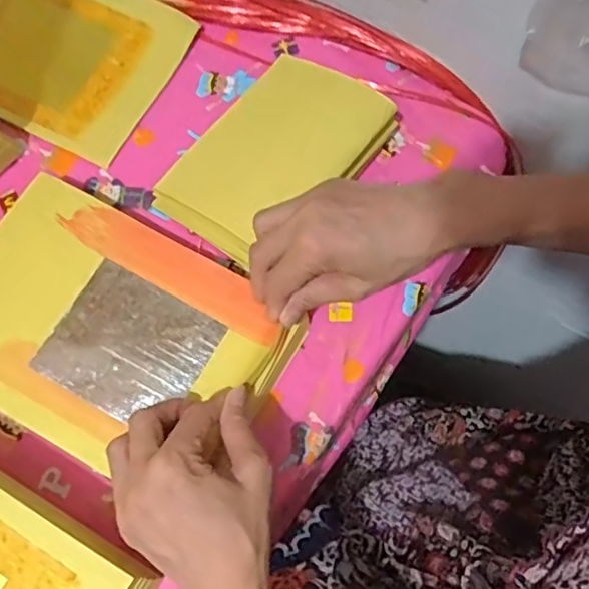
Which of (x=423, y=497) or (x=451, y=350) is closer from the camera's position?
(x=423, y=497)

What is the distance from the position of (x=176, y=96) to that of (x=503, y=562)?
0.44 metres

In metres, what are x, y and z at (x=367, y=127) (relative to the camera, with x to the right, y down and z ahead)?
(0.055, -0.126, 0.455)

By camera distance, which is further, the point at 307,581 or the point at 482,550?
the point at 307,581

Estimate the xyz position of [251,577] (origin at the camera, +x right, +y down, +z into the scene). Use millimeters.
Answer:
(-22, 149, 317)

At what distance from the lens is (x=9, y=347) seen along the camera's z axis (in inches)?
16.41

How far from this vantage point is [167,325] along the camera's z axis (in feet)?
1.40

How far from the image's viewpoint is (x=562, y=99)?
475 millimetres

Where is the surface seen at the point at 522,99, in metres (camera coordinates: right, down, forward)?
(0.191, -0.163, 0.503)

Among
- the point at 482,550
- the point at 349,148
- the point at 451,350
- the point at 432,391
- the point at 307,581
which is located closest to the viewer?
the point at 482,550

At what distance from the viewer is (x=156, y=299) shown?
0.43 metres

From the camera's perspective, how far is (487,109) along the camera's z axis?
53.3 cm

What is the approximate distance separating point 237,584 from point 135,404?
14.3 centimetres

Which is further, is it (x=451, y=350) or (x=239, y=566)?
(x=451, y=350)

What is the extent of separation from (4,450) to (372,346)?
27.2 cm

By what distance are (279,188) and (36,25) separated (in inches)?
11.06

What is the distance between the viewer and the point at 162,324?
0.43 metres

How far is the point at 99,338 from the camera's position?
422 mm

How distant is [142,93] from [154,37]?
0.06m

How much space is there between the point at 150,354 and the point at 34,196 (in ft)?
0.50

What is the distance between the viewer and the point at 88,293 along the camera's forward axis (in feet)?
1.42

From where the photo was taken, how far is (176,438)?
0.33 metres

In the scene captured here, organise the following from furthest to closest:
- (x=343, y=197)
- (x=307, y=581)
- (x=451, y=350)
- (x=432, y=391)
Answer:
(x=432, y=391), (x=451, y=350), (x=307, y=581), (x=343, y=197)
